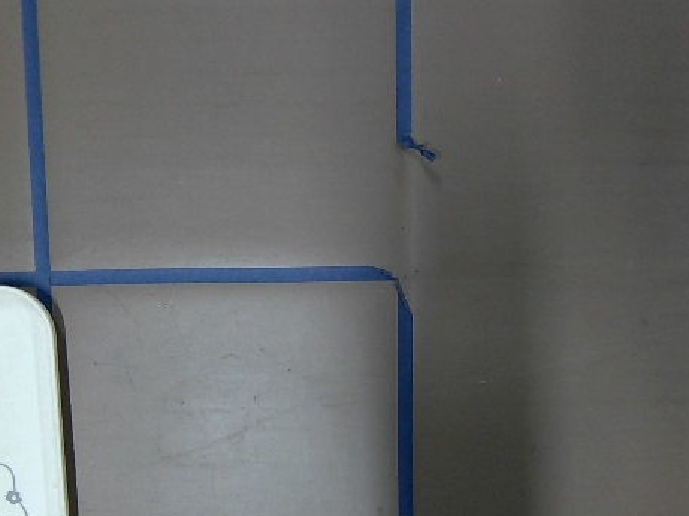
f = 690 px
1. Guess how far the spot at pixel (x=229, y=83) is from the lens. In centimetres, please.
45.3
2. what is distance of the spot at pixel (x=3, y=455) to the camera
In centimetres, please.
47.0
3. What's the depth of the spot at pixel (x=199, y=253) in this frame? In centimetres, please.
46.0
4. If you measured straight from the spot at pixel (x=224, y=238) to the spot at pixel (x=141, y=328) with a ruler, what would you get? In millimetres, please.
82
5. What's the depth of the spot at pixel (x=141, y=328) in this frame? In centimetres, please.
46.4
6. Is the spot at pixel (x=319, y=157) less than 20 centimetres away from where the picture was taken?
no
